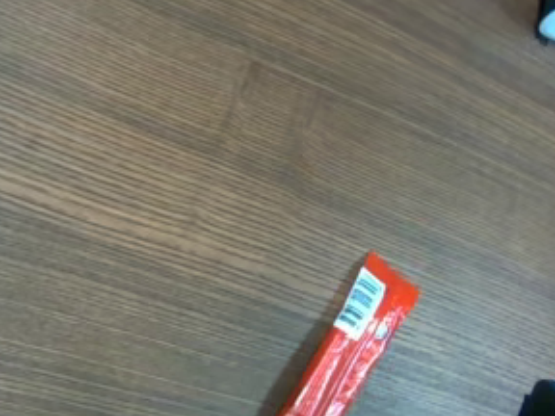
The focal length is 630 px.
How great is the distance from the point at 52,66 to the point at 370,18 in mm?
160

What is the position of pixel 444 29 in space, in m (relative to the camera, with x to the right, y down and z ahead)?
(0.087, -0.094, 0.339)

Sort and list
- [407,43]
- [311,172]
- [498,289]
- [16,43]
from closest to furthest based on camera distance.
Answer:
[16,43]
[311,172]
[407,43]
[498,289]

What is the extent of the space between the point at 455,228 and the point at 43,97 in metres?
0.218

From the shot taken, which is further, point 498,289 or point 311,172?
point 498,289

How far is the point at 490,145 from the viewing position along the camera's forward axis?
352 millimetres

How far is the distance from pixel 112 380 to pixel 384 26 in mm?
216

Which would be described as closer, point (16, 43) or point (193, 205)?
point (16, 43)

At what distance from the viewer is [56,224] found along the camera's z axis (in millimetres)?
251

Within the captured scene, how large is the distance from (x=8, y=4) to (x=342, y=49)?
15.7 centimetres

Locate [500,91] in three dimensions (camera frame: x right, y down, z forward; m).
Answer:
(0.121, -0.064, 0.356)

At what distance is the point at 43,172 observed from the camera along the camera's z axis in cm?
24.9

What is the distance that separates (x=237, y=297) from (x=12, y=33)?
0.149 m

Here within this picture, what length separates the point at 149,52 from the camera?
0.269m

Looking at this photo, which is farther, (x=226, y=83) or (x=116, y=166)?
(x=226, y=83)

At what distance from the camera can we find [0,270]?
9.49 inches

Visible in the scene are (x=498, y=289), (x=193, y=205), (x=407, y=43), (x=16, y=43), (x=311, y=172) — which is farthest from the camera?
(x=498, y=289)

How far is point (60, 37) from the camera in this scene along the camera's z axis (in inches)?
9.94

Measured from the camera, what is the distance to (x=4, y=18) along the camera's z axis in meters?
0.243

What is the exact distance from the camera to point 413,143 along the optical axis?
330 millimetres

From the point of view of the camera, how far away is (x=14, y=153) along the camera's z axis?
0.801ft

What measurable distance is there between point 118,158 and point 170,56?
0.169 feet

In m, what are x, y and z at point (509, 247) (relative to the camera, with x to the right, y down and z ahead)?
(0.126, 0.021, 0.357)
